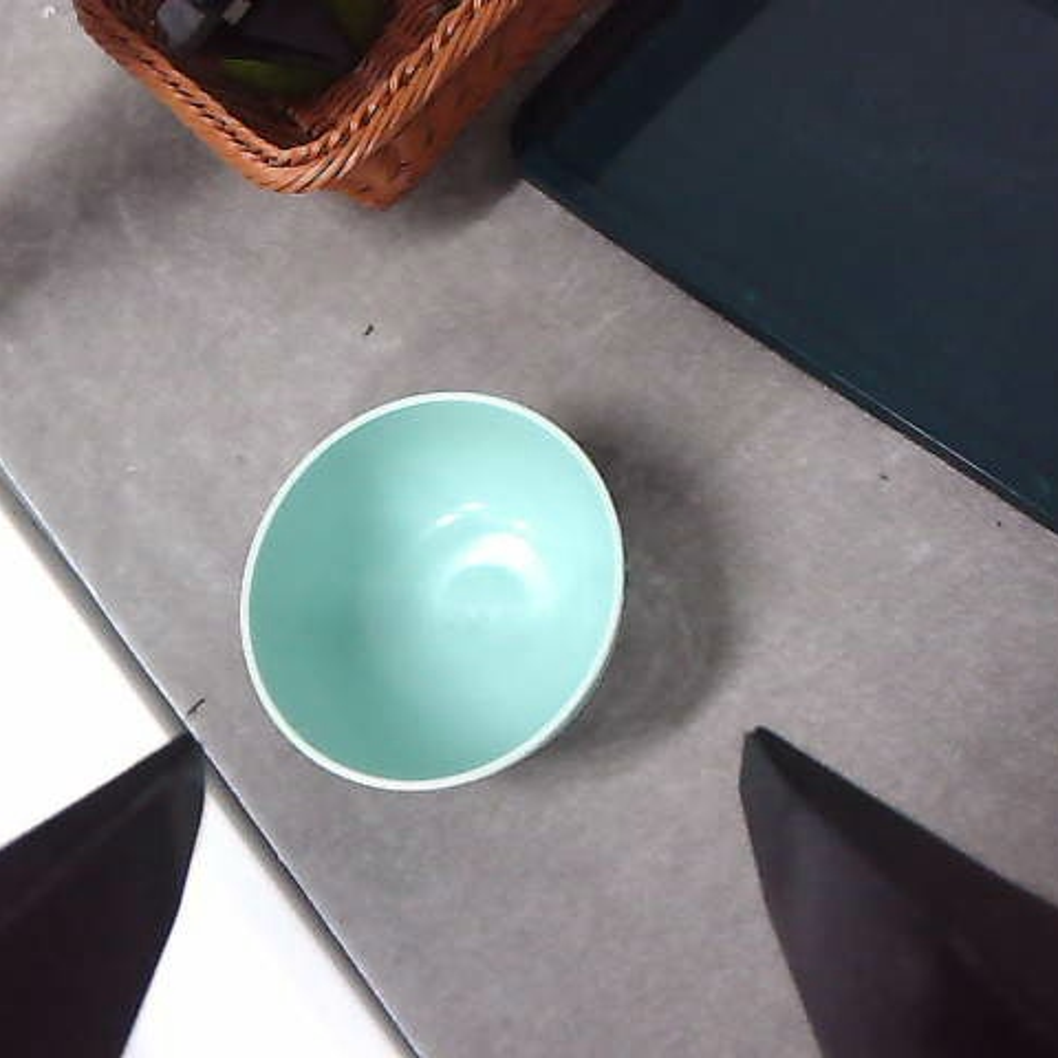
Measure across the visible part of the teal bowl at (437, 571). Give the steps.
True size ~ 11.9 cm
Edges: (432, 395), (432, 787)
Size in the image = 787 - 395 = 392 px
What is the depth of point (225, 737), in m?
0.365
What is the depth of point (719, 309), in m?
0.348
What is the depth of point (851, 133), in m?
0.352
